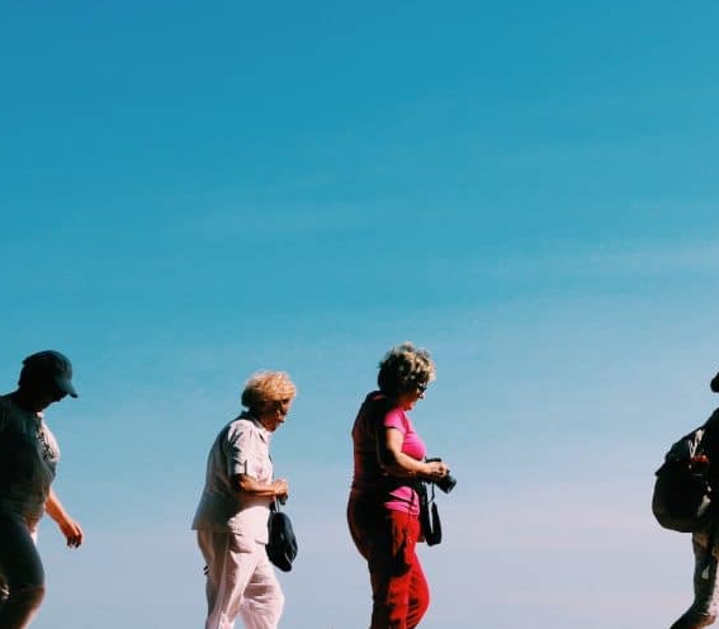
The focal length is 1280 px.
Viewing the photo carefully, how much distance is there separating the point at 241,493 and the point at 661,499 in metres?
3.10

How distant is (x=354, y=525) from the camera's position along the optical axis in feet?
29.2

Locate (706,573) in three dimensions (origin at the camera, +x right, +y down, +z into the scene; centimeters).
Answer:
(256, 191, 942)

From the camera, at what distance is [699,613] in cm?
932

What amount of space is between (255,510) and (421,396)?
1.41 m

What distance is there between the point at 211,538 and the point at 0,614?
1491 millimetres

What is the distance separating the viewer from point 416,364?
29.2 feet

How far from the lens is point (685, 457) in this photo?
940 centimetres

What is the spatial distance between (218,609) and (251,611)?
313 mm

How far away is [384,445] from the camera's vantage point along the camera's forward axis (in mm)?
8628

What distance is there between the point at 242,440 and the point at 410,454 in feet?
3.80

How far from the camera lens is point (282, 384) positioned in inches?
359

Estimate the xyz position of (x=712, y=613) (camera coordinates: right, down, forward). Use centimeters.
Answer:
(258, 218, 934)

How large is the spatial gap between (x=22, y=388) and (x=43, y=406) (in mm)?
186

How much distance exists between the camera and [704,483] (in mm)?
9374

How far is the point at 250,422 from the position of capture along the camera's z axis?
29.5ft

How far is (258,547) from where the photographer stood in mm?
8983

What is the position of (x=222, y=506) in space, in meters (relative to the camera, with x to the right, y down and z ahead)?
(-0.95, 1.33, 8.87)
